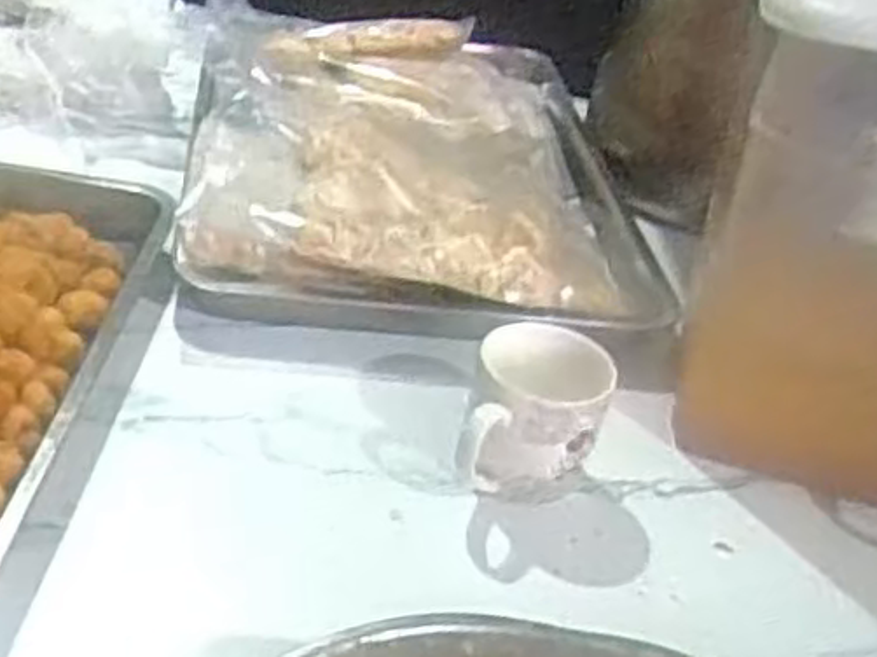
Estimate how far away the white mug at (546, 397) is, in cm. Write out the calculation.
Opposite edges: (535, 322), (535, 490)
Actual size ~ 10.4 cm
Apparent size = 490 - 322 = 168 px
Focal length ~ 1150 px
Depth = focal length * actual size / apparent size = 1150 * 10.4 / 168 = 71.2 cm
